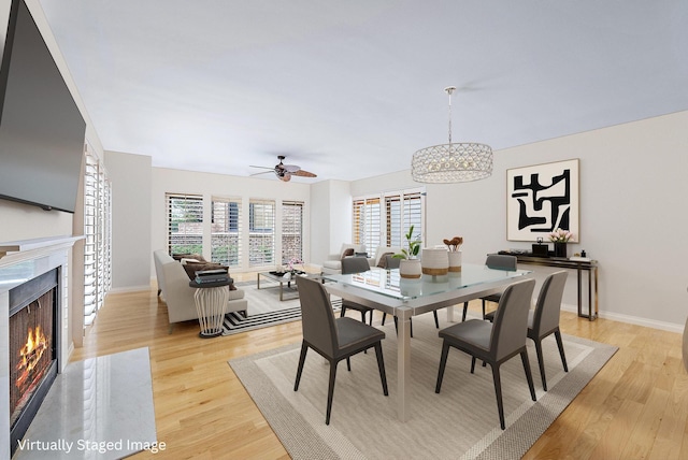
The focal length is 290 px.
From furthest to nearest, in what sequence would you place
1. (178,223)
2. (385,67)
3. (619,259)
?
(178,223), (619,259), (385,67)

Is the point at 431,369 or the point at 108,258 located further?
the point at 108,258

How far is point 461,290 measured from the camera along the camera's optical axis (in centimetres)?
222

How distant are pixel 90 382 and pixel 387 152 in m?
4.57

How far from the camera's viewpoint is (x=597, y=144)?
147 inches

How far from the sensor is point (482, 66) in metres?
2.31

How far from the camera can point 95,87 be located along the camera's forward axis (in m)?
2.73

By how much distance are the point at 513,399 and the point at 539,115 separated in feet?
9.70

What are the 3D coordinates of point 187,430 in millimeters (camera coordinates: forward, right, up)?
(1714, -921, -1180)

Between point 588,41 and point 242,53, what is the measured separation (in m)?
2.42

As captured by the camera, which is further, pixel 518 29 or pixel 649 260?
pixel 649 260

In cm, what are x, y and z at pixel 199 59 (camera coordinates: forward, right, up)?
(224, -111, 131)

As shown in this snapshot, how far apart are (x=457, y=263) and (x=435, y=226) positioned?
2877 mm

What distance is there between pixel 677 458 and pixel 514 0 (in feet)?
8.58

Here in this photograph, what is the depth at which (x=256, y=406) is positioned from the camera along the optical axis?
1.94m

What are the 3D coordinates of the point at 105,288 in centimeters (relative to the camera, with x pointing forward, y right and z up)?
(446, -365, -90)

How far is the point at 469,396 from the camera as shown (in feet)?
6.77

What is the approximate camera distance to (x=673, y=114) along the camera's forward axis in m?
3.21

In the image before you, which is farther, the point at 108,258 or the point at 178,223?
the point at 178,223

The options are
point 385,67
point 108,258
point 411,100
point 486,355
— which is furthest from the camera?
point 108,258

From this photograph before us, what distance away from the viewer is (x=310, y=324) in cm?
201

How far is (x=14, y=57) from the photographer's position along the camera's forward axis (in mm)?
1184

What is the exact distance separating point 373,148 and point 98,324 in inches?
174
